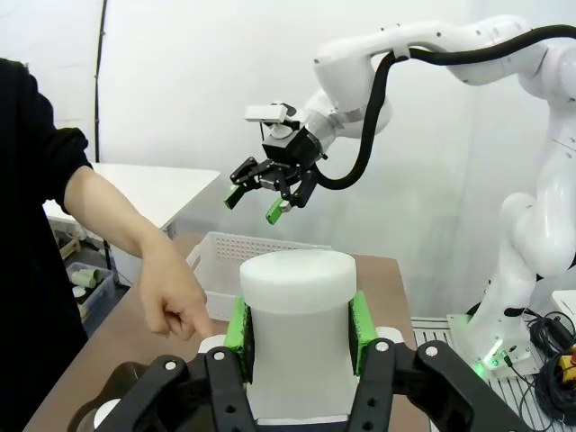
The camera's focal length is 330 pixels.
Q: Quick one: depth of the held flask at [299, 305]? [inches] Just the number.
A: 5
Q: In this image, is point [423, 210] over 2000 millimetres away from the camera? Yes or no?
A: No.
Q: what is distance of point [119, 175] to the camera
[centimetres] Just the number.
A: 131
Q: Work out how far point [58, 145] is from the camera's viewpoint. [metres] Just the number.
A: 0.44
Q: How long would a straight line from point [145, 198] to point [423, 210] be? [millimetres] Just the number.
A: 1214
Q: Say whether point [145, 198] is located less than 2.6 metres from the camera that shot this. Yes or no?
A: Yes.
